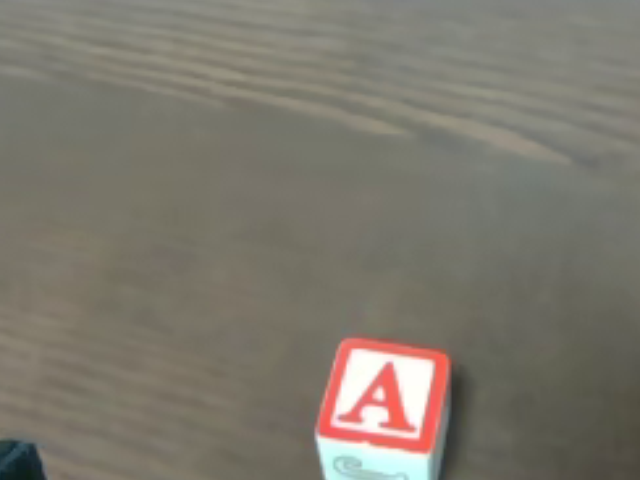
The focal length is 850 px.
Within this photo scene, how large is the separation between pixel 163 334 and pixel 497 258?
11.1 centimetres

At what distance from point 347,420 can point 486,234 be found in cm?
10.0

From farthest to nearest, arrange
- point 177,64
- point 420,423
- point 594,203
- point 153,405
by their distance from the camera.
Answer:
point 177,64 → point 594,203 → point 153,405 → point 420,423

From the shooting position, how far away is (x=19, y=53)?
1.269ft

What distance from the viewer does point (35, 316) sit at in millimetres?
291

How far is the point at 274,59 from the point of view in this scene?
0.367 metres

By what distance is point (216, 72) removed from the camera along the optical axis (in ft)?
1.199

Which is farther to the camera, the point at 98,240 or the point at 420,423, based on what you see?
the point at 98,240

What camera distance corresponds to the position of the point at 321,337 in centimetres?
27.3

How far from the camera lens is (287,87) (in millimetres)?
354

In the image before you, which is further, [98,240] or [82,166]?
[82,166]

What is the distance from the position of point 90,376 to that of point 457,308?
0.378ft

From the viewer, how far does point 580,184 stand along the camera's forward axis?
30.2cm

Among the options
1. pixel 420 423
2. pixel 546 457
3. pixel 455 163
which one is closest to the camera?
pixel 420 423

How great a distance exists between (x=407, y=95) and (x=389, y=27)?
0.047 m

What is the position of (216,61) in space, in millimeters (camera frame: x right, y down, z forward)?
(-43, -77, 369)

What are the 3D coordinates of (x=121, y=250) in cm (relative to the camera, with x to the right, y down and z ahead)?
(-6.7, 0.3, 30.6)

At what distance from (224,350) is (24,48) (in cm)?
19.4

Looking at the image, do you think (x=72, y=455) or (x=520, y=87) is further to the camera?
(x=520, y=87)

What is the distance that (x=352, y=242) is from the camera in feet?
0.973

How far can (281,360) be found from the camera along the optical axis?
26.9 centimetres

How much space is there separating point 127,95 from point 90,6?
0.073 m

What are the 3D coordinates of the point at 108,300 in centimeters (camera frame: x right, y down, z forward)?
(-6.8, 1.9, 29.2)
